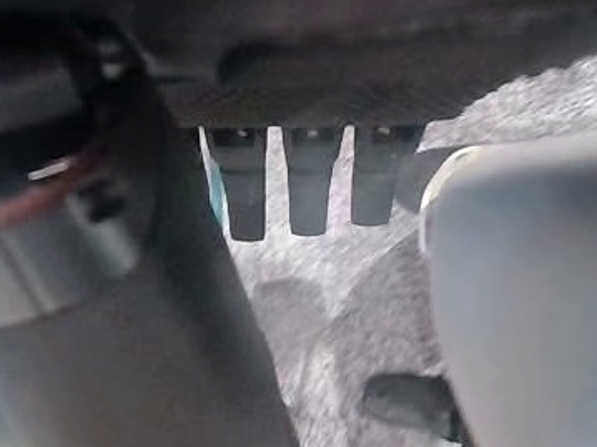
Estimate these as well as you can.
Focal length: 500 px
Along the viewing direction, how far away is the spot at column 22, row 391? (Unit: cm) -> 5.7 cm
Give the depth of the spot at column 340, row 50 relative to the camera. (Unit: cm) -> 5.7 cm
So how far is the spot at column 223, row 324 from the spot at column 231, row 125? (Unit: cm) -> 3.1 cm
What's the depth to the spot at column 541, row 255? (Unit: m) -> 0.155 m
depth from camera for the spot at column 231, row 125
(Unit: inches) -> 3.1 in
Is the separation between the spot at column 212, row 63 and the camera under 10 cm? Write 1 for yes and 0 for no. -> 1
